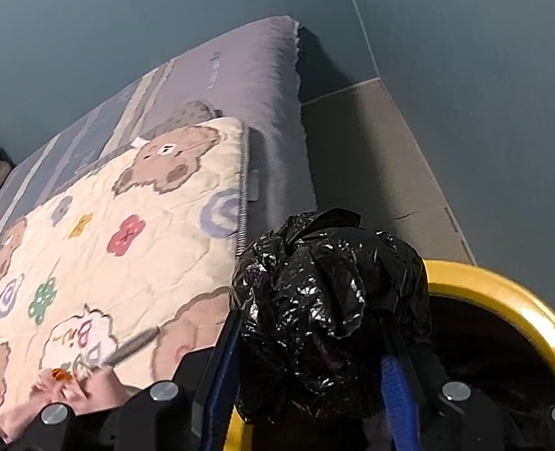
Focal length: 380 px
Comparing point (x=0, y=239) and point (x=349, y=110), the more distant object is point (x=349, y=110).
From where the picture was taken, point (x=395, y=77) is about 119 centimeters away.
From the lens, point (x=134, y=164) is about 71 centimeters away.
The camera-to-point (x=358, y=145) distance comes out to 139 centimeters.
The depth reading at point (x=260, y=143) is 70 centimeters.
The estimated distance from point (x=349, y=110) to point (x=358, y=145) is 28 centimeters.
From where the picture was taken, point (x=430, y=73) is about 71 centimeters away.
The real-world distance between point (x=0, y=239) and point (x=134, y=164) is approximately 87 centimeters.
